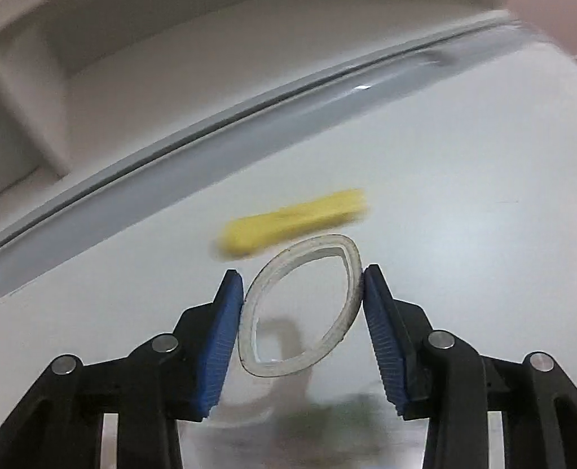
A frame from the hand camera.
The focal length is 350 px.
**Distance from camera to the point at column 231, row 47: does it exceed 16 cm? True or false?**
true

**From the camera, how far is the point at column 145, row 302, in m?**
The camera is 0.190 m from the point at column 145, row 302.

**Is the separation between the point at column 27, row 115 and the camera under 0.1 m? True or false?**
false

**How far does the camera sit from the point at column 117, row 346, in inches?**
Estimated at 7.0 in.

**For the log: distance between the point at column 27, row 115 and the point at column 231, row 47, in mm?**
Somewhere around 192 mm.

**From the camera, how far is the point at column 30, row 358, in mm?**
Roughly 173 mm from the viewpoint.

